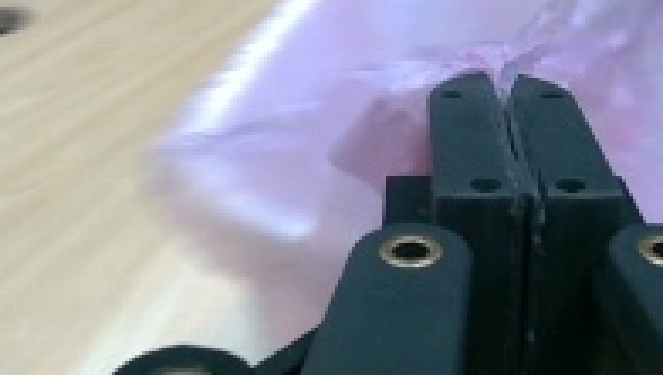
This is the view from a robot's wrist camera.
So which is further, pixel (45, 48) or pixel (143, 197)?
Pixel (45, 48).
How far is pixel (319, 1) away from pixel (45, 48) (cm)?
34.3 centimetres.
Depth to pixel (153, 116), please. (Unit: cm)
43.6 centimetres.
